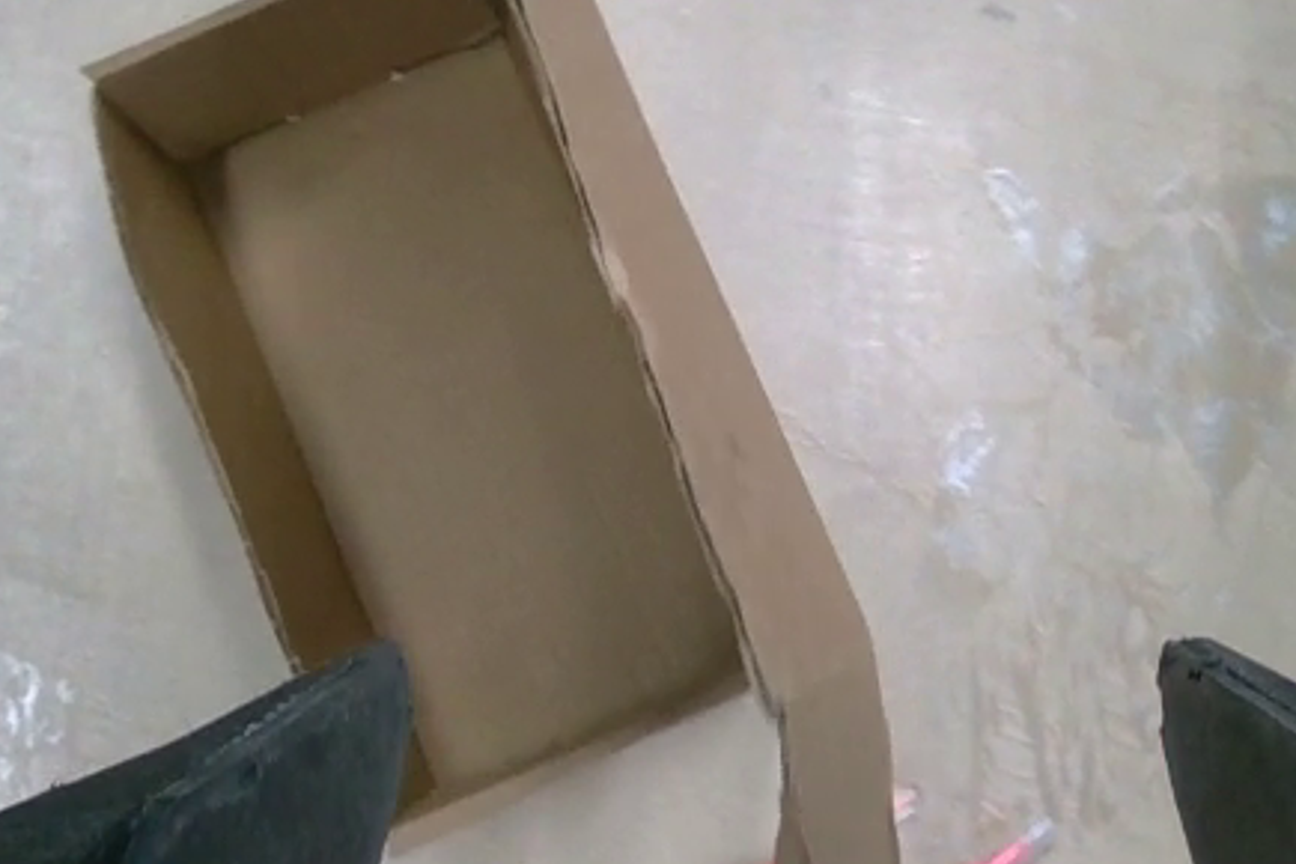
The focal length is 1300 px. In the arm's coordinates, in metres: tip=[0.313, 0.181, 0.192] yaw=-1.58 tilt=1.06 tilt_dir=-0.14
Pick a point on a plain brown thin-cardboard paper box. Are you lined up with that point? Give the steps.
Plain brown thin-cardboard paper box: at (457, 356)
Where the gripper would land, going straight down: (784, 630)
Offset right in the image ≈ -0.043 m
Offset up in the image ≈ 0.077 m
Image right, in the arm's axes = (cos(yaw), sin(yaw)) = (cos(-1.58), sin(-1.58)) = (-0.009, -1.000)
Image up, in the arm's axes = (-sin(yaw), cos(yaw)) = (1.000, -0.009)
Move = offset right × image right + offset up × image up = -0.043 × (-0.009, -1.000) + 0.077 × (1.000, -0.009) = (0.077, 0.042) m
Target = tip + move = (0.313, 0.181) + (0.077, 0.042) = (0.390, 0.223) m
Length of the move = √(0.077² + 0.042²) = 0.088 m
Lined up (within 0.02 m)? 0.088 ≥ 0.02, so no
